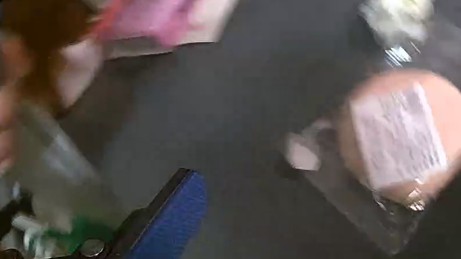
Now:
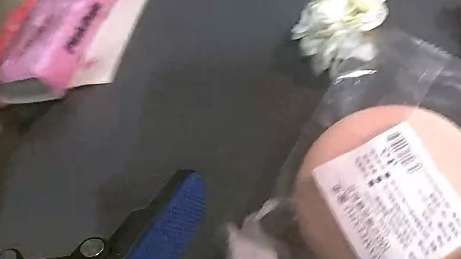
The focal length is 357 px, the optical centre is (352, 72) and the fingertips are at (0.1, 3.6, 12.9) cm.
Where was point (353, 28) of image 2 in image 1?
[406, 15]
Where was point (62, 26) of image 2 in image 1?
out of view
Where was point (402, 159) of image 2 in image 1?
[411, 107]
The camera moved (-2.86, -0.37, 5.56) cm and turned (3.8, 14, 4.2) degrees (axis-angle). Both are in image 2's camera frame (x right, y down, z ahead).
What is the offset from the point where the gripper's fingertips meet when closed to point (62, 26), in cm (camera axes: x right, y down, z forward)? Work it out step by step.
In image 1: out of view, so can't triangulate
Depth by eye ≈ 18.8 cm
Right of the camera ≈ -20.3 cm
Down from the camera ≈ -3.2 cm
From the fingertips = (right, down, depth) − fingertips = (-20.3, -3.2, 18.8) − (0.1, 3.6, 12.9) = (-20.4, -6.8, 5.9) cm
Would closing now pinch that exact spot? no
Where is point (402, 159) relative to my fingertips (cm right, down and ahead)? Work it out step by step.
In image 1: (411, 107)
Lens distortion: small
Without the rotation = (411, 107) rotated by (-3.8, -14, -4.2) degrees = (327, 129)
Parallax in x = 327 − 402 = -75 px
Pixels from centre = 327 − 352 = -25 px
Depth = (focal length × move right − pixels from centre × move ahead) / parallax = (357 × (-2.86) − (-25) × 5.56) / (-75) = (-1021.02 − (-139)) / (-75) = -882.02 / (-75) = 11.8 cm
Right of the camera = (x − centre x) × depth / focal length = (402 − 352) × 11.8 / 357 = 1.7 cm
Down from the camera = (y − centre y) × depth / focal length = (159 − 72) × 11.8 / 357 = 2.9 cm
From the fingertips = (right, down, depth) − fingertips = (1.7, 2.9, 11.8) − (0.1, 3.6, 12.9) = (1.6, -0.7, -1.1) cm
Would closing now pinch that exact spot? maybe
